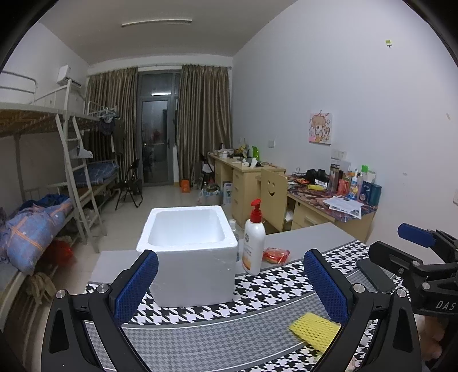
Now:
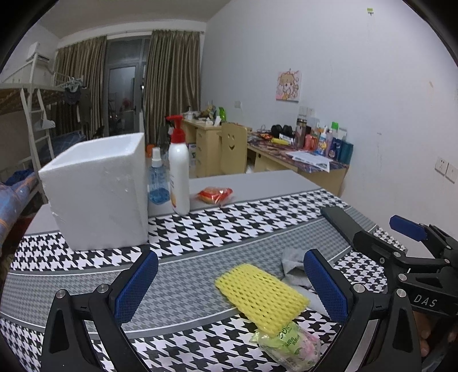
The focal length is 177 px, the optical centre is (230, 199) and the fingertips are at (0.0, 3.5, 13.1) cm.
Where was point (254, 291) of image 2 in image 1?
[317, 330]
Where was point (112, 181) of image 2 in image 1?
[219, 263]
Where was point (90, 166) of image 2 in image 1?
[201, 253]
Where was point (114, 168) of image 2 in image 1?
[222, 256]
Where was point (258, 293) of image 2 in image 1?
[320, 332]
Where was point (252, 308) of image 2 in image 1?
[317, 341]
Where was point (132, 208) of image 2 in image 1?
[228, 279]
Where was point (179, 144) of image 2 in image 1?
[259, 223]
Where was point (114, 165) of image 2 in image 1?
[222, 253]
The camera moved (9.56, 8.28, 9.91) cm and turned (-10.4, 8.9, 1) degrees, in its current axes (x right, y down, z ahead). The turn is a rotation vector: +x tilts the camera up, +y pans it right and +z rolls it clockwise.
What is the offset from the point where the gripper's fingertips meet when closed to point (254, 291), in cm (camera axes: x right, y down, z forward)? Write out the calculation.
In image 1: (317, 330)
Lens distortion: too large to triangulate
Depth by eye ≈ 19.2 cm
Right of the camera ≈ 3.0 cm
Down from the camera ≈ 11.2 cm
From the fingertips = (right, down, depth) − fingertips = (3.0, 11.2, 19.2) − (0.0, 3.5, 13.1) = (3.0, 7.7, 6.1) cm
Would closing now pinch that exact spot? no
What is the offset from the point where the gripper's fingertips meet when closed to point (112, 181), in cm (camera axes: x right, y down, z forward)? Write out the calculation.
In image 1: (219, 263)
Lens distortion: too large to triangulate
Depth by eye ≈ 20.1 cm
Right of the camera ≈ -16.0 cm
Down from the camera ≈ -2.5 cm
From the fingertips = (right, down, depth) − fingertips = (-16.0, -2.5, 20.1) − (0.0, 3.5, 13.1) = (-16.0, -6.0, 7.0) cm
Would closing now pinch that exact spot? no
